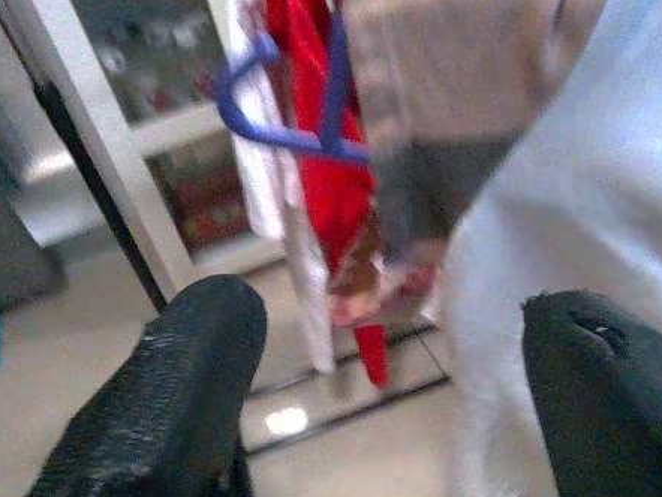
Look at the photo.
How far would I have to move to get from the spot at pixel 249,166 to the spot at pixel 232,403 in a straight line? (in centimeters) 67.4 cm.
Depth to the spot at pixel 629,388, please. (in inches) 2.7 in.
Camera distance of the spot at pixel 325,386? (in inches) 44.9 in.
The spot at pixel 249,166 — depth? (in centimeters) 74.1 cm.
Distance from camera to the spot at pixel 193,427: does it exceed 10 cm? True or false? False.
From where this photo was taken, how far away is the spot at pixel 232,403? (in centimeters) 8.2 cm.
